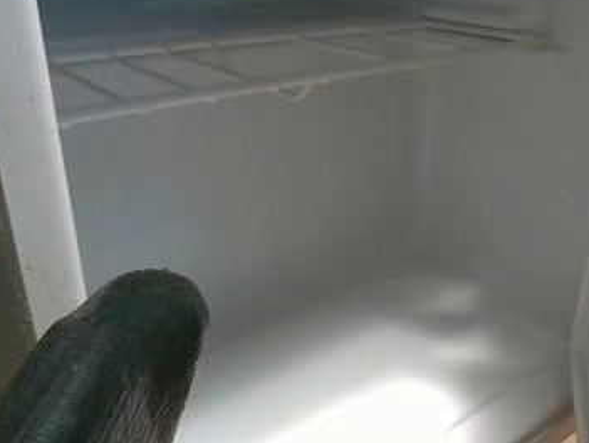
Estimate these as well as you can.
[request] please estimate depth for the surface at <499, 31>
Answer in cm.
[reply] roughly 43.7 centimeters
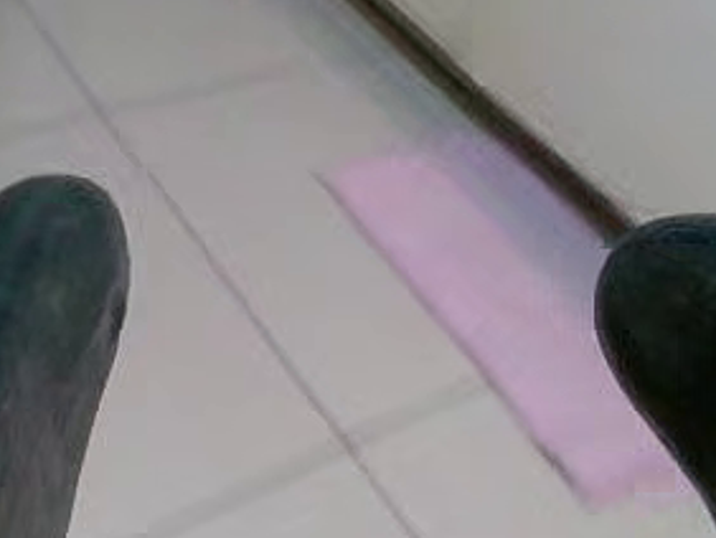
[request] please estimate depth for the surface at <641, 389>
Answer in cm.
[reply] roughly 9.8 centimeters
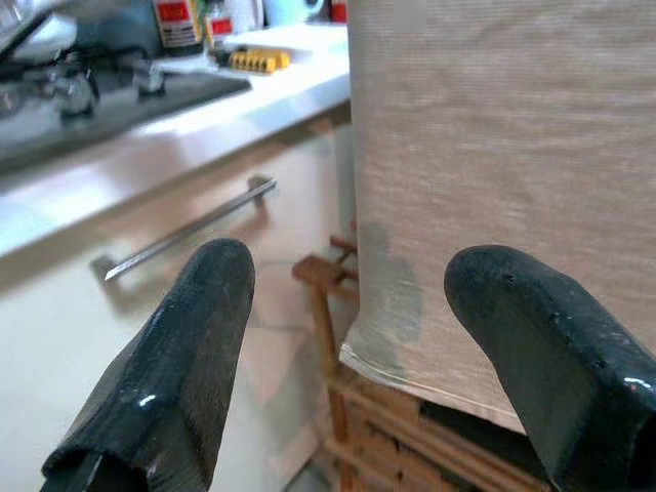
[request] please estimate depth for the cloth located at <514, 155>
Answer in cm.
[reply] roughly 23.8 centimeters
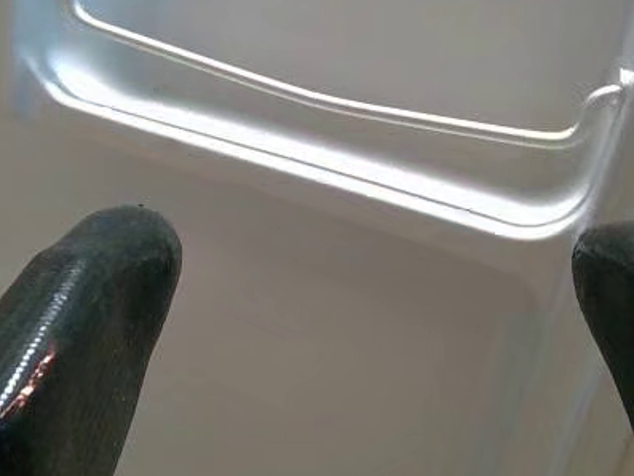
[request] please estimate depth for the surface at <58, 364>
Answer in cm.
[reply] roughly 6.4 centimeters
